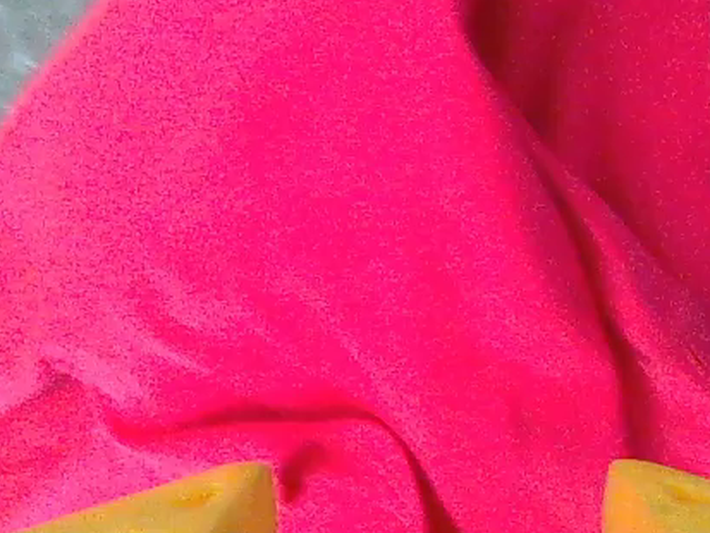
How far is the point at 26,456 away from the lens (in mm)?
312

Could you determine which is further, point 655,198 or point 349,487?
point 349,487

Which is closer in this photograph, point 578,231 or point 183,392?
point 578,231

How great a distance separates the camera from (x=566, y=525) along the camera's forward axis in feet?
0.497

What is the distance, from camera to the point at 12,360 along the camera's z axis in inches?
11.38

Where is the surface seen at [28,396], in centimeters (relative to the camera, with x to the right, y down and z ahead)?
(-13.2, 5.3, 29.4)

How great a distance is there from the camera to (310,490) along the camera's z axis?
196mm

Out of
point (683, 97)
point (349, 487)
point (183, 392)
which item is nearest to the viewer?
point (683, 97)

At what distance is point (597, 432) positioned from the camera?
14.5 cm

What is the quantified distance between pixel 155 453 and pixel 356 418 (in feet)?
0.259

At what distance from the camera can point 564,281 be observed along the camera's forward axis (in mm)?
141

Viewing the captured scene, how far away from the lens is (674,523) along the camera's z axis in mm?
69

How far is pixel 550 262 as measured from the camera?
0.461ft

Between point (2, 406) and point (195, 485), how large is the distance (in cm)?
25.7

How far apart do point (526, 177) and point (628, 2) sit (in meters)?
0.044

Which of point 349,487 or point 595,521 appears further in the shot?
point 349,487

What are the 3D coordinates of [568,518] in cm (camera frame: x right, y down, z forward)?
(4.9, 5.8, 15.1)

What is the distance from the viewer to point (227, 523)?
0.256 feet

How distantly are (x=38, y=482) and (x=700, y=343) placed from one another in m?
0.282

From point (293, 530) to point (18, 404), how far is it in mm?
161

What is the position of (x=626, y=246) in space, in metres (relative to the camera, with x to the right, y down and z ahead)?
(0.058, -0.004, 0.139)

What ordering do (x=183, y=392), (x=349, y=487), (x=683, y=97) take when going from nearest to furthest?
(x=683, y=97), (x=349, y=487), (x=183, y=392)

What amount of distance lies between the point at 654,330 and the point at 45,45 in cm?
23.0
